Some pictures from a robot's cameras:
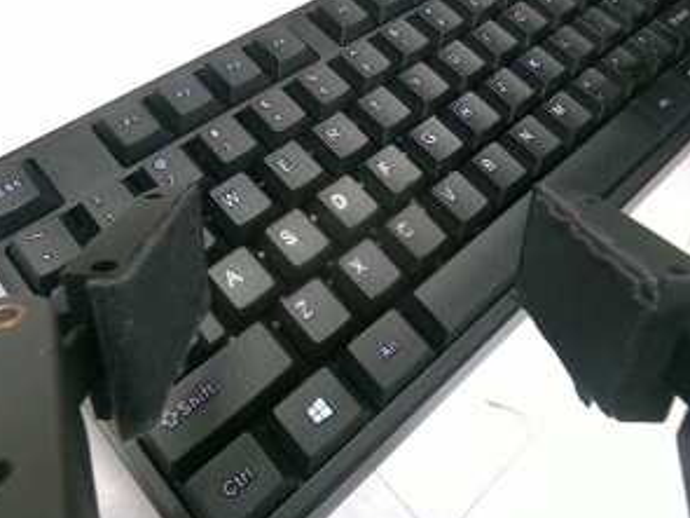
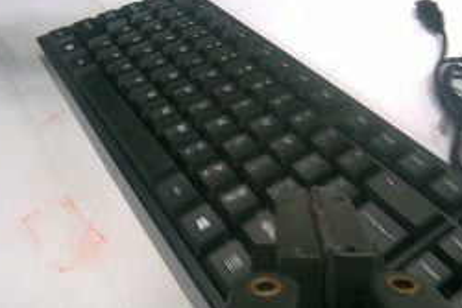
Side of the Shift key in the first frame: left.
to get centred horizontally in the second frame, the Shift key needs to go left.
